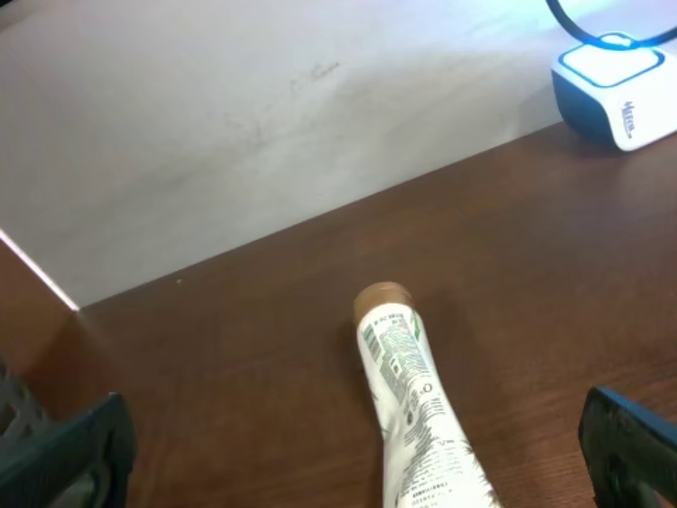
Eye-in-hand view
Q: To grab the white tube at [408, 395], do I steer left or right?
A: That's right.
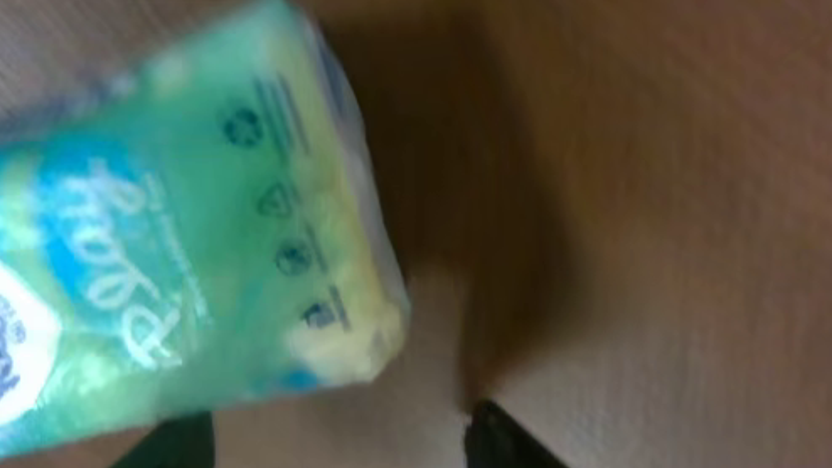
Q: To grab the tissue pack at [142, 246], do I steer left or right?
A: That's left.
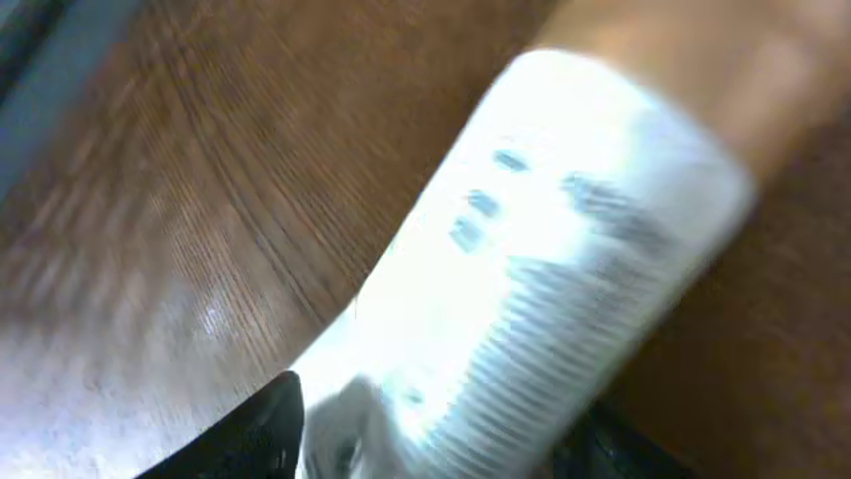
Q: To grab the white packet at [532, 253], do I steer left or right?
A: That's right.
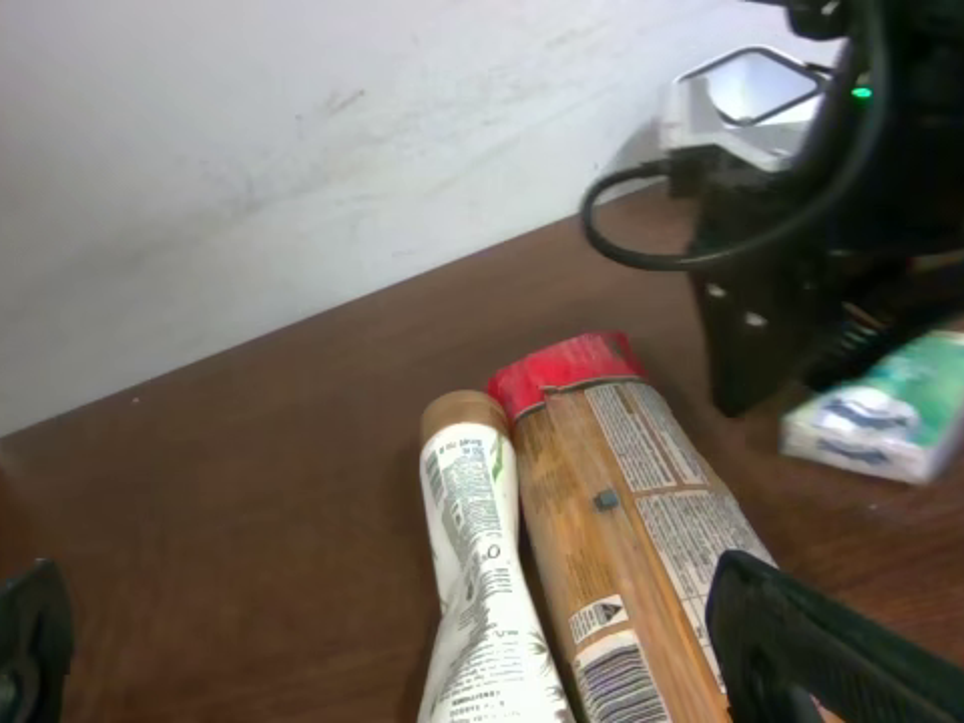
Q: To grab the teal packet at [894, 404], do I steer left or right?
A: That's right.
